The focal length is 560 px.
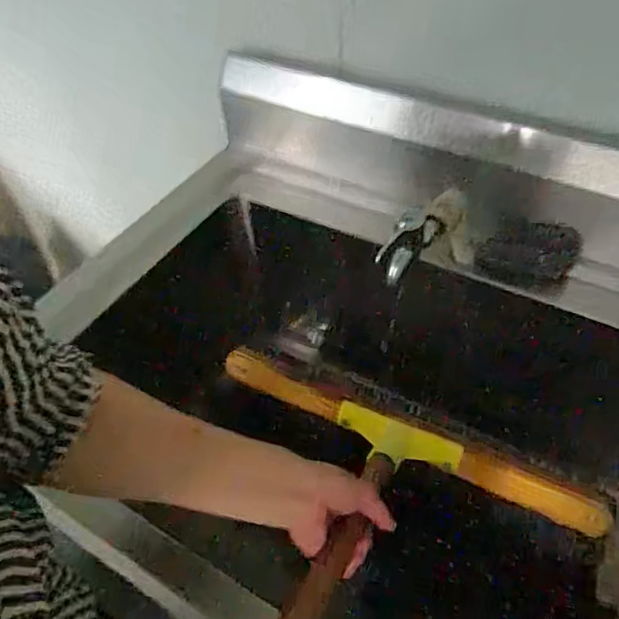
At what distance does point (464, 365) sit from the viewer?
26.15 inches

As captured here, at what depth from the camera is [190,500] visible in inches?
16.31

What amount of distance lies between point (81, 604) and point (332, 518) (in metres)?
0.195

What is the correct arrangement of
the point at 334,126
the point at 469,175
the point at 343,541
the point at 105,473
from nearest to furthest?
the point at 105,473 → the point at 343,541 → the point at 469,175 → the point at 334,126

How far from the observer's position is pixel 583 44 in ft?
1.736

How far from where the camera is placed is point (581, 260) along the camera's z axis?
2.086ft

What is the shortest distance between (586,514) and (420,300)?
0.285 metres

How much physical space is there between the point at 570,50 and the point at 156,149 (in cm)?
51.9

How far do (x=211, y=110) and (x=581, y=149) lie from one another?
1.464 ft

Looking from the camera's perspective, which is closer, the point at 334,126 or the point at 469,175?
the point at 469,175

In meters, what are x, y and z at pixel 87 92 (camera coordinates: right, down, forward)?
(-0.275, -0.269, 0.694)

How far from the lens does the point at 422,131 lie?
66.1 cm

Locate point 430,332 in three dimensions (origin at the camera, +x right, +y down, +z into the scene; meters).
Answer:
(0.146, 0.028, 0.678)

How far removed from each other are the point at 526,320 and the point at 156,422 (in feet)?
1.418

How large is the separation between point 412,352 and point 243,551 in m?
0.322

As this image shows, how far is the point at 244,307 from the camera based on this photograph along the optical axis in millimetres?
723

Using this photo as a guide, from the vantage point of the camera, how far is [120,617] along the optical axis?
0.422 m

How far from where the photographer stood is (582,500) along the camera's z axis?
56.3 cm

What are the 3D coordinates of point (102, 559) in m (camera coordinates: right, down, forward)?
(-0.166, 0.201, 0.450)

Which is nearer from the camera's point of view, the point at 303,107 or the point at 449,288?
the point at 449,288

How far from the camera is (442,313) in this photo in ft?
2.206

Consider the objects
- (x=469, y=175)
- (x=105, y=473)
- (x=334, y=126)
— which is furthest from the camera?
(x=334, y=126)

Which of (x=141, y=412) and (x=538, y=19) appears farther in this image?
(x=538, y=19)
